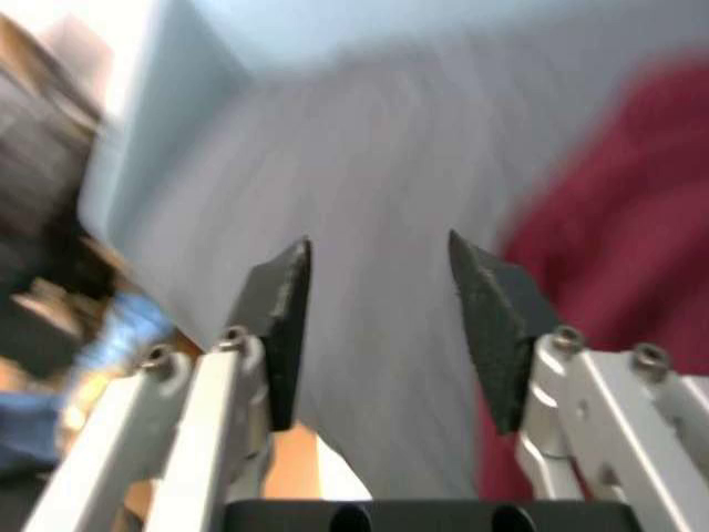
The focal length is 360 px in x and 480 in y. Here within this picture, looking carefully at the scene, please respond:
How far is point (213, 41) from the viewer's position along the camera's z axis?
118.4cm

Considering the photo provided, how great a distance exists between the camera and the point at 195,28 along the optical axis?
1.145 metres

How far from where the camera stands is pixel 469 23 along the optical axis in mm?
659

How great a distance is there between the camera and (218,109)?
1.213 metres
